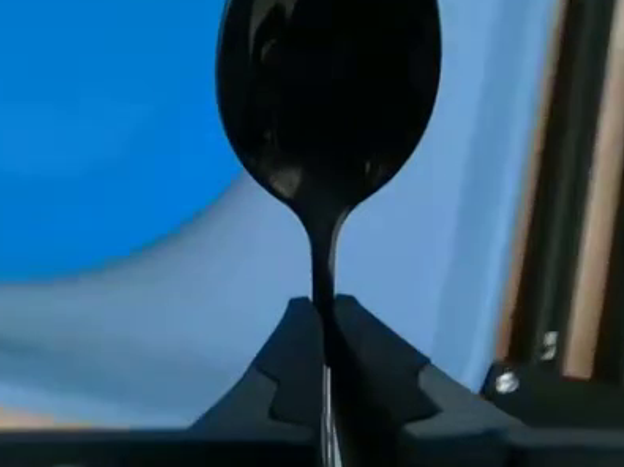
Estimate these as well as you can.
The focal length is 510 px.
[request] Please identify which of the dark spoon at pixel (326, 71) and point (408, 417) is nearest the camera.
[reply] point (408, 417)
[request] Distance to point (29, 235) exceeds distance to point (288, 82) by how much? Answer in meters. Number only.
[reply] 0.099
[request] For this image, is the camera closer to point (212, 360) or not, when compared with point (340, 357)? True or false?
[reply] False.
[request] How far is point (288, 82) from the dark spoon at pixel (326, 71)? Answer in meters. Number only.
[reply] 0.007
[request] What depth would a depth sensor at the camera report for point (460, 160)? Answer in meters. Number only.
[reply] 0.249
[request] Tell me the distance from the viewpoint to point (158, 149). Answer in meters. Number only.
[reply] 0.215
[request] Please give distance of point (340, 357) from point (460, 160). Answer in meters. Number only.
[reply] 0.184
